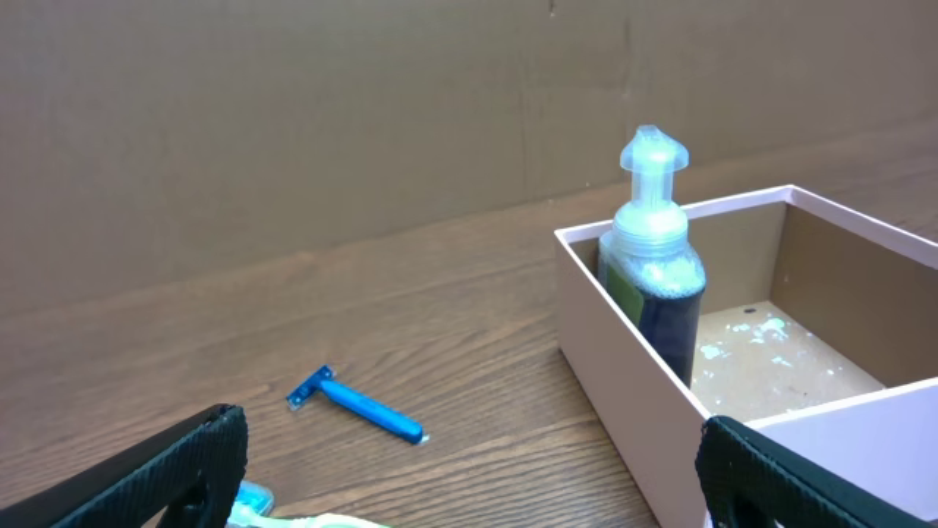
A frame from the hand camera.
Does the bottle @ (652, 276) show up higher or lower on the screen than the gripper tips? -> higher
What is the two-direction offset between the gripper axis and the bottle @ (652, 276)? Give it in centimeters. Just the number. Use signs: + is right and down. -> (10.4, 5.3)
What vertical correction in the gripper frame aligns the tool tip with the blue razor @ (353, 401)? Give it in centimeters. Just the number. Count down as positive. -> 16.2
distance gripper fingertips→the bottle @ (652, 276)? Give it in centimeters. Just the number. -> 20.7
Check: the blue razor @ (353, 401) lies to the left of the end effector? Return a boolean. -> true
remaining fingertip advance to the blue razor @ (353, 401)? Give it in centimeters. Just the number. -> 18.9
